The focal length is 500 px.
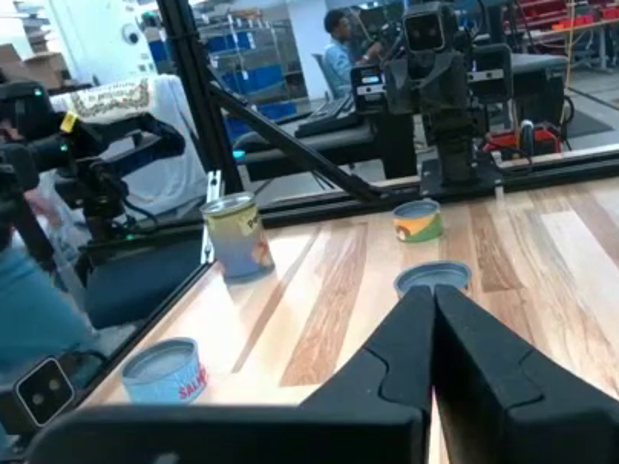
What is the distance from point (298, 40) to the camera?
14.368 feet

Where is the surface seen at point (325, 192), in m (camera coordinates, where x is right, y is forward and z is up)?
(0.031, 0.857, 0.068)

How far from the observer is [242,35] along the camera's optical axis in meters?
4.41

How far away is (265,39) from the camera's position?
441.7cm

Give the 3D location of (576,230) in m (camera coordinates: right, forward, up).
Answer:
(0.309, 0.534, 0.001)

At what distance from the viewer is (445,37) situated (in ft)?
1.78

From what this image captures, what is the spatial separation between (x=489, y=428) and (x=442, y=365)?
0.081 feet

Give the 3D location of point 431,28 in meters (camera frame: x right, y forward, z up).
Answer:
(0.138, 0.544, 0.231)

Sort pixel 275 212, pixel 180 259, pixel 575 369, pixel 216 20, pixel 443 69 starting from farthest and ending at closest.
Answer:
pixel 216 20 → pixel 180 259 → pixel 275 212 → pixel 443 69 → pixel 575 369

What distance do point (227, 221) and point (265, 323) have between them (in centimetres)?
14.9

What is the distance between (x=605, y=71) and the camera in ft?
13.31

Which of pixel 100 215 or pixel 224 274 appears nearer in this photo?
pixel 224 274

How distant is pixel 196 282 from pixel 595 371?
49.5cm

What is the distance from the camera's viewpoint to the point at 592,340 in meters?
0.36

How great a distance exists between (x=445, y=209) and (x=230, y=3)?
4.21 meters

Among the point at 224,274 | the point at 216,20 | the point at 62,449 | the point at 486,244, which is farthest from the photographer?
the point at 216,20

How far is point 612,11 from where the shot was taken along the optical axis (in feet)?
12.49

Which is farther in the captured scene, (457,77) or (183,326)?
(183,326)

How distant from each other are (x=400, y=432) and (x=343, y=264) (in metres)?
0.58

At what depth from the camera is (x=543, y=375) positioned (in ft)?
0.20

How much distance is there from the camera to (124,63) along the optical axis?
3.63 metres

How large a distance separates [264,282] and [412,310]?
542mm
